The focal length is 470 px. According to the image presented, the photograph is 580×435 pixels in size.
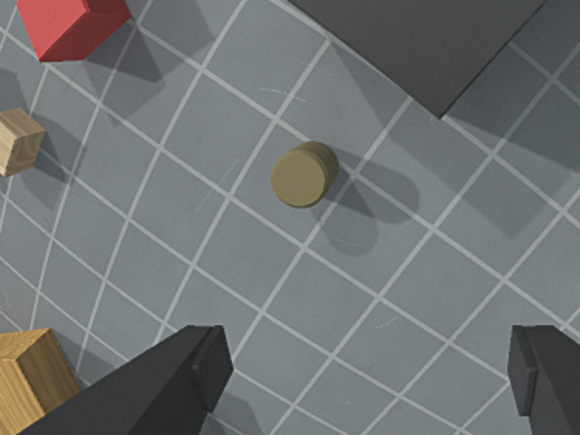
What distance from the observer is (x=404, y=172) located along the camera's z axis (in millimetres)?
171

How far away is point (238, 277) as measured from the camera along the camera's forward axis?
20.1 centimetres

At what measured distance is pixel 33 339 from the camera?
230 mm

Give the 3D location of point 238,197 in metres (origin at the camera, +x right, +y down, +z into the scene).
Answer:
(-0.021, -0.008, 0.190)

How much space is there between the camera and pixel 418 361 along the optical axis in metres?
0.192

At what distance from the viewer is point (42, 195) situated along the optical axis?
216 millimetres

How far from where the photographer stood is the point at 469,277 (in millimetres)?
176

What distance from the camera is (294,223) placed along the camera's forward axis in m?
0.187

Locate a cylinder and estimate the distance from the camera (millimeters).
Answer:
(305,174), 156 millimeters

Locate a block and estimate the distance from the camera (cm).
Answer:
(71, 8), 15.3 cm

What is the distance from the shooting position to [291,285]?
0.642 ft

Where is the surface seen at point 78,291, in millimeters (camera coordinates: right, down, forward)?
(-110, 34, 227)
